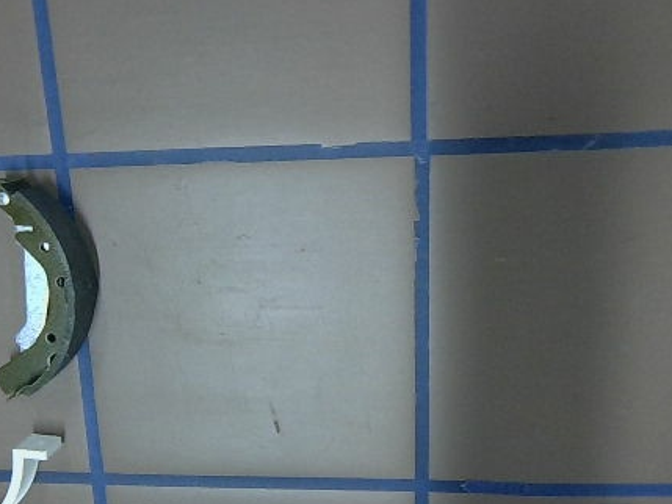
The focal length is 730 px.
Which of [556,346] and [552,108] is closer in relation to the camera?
[552,108]

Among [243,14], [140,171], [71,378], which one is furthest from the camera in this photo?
[71,378]

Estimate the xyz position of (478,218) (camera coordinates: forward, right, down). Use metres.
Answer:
(0.476, 0.092, -0.022)

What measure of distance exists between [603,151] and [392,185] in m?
0.132

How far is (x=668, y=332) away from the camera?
0.489 m

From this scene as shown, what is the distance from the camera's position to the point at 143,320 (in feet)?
1.704

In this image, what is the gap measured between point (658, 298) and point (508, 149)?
141mm

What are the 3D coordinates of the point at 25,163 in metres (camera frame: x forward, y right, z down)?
(0.491, -0.210, -0.060)

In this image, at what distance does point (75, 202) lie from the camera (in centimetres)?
49.7

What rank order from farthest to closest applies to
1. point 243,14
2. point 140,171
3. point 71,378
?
point 71,378
point 140,171
point 243,14

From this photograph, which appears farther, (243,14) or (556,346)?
(556,346)

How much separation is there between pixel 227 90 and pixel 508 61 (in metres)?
0.174

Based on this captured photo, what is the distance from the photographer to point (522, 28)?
0.440 metres

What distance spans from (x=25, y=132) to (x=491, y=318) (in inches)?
13.23

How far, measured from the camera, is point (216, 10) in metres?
0.451

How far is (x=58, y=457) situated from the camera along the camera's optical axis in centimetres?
56.1

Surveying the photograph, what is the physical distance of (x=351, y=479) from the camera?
0.544m

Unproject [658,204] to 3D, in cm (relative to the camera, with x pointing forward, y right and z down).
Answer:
(46.4, 20.2, -3.0)

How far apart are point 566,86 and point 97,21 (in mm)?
293

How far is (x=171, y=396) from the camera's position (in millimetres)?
536

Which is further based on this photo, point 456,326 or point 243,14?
point 456,326

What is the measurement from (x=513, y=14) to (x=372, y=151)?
4.56 inches

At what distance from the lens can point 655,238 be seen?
1.544ft
